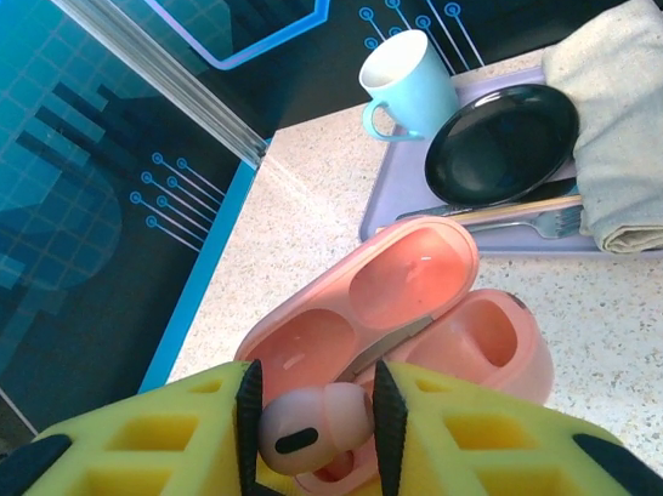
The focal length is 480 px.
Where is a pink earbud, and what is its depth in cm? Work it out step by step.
Pixel: (311, 428)
Edges: (259, 429), (373, 429)
Size in pixels = 373 - 259 = 114 px
Actual size: about 2.1 cm
Distance from the camera = focal length * actual size / size in pixels = 480 * 2.1 / 114 = 8.8 cm
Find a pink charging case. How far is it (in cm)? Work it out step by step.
Pixel: (397, 301)
Edges: (273, 311), (527, 310)
Size in pixels = sqrt((527 - 273)^2 + (311 - 310)^2) = 254 px
Actual size: about 5.2 cm
Distance from the camera = focal length * actual size / size in pixels = 480 * 5.2 / 254 = 9.8 cm
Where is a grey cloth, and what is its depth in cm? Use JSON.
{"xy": [616, 66], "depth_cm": 41.1}
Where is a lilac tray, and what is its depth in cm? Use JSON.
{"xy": [400, 192], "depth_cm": 53.5}
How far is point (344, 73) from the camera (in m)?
0.66
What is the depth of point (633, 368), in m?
0.31
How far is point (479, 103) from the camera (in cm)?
50.3
